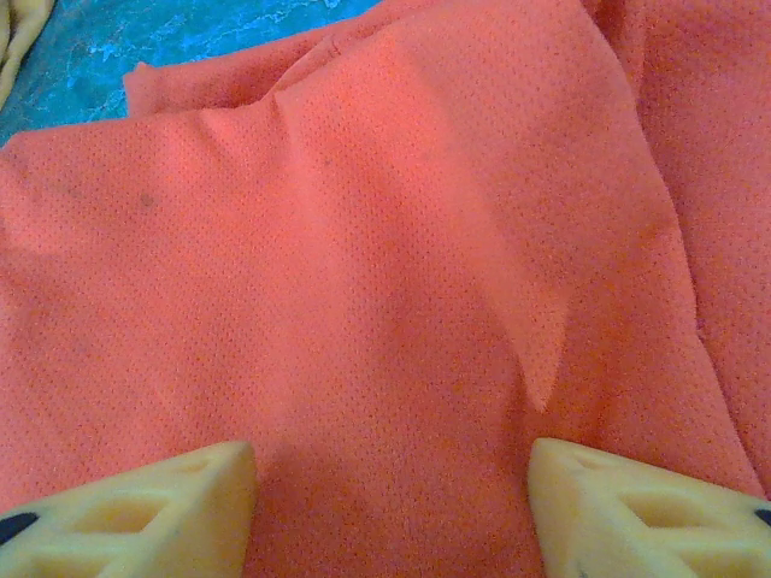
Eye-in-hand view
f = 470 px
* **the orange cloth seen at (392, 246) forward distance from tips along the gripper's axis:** 0.027m
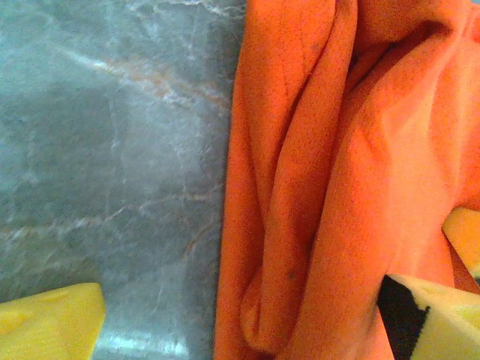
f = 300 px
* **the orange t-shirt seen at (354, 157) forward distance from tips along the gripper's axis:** 0.015m
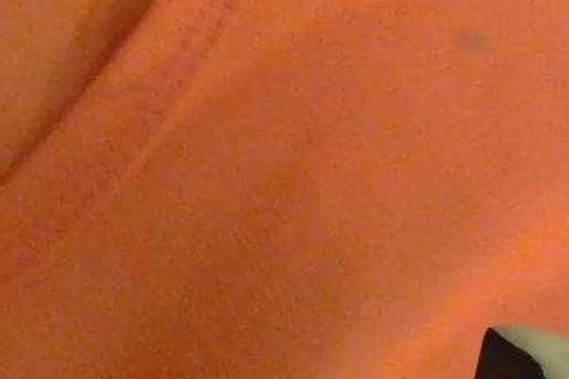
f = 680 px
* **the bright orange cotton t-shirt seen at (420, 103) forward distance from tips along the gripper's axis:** 0.057m
